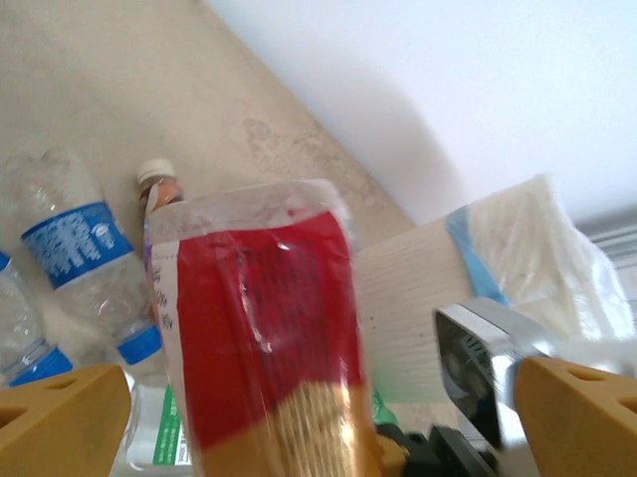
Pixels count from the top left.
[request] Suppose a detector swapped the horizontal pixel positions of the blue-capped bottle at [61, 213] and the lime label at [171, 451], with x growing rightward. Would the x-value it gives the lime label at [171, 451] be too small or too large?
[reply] too small
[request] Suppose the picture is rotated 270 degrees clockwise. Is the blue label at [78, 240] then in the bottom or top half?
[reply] bottom
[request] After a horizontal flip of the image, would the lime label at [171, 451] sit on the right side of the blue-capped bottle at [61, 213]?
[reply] no
